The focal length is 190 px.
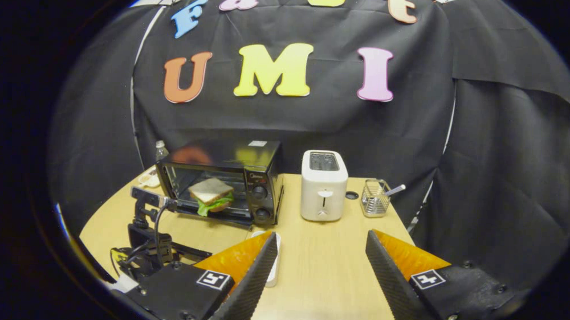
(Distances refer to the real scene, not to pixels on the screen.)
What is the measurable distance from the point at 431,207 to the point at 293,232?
2.703 feet

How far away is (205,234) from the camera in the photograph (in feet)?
1.390

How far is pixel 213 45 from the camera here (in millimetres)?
703

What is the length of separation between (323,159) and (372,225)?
0.933 ft

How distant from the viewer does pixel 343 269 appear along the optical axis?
0.332 metres

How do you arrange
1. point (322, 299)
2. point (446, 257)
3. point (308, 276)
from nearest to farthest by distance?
point (322, 299) → point (308, 276) → point (446, 257)

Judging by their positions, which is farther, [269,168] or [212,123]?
[212,123]

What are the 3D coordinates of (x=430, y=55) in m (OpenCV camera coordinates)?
(0.669, -0.600, 0.515)

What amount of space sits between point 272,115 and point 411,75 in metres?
0.686

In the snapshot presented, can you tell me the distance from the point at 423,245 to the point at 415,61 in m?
1.154

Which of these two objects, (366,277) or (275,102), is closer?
(366,277)

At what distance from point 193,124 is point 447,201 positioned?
4.500 ft

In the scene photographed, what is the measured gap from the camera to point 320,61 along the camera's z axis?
0.674 m

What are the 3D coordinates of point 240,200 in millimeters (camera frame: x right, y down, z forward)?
(-147, 146, 559)

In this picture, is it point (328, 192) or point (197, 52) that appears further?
point (197, 52)

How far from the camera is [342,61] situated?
652 millimetres

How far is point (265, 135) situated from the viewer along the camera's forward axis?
0.815 meters

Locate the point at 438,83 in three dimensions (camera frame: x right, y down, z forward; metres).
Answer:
(0.713, -0.438, 0.558)

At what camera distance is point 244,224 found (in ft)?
1.494

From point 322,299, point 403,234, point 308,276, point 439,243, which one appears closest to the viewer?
point 322,299

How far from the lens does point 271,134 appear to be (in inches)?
31.88

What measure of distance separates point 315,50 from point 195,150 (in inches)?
26.29

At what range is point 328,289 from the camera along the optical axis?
0.280 m
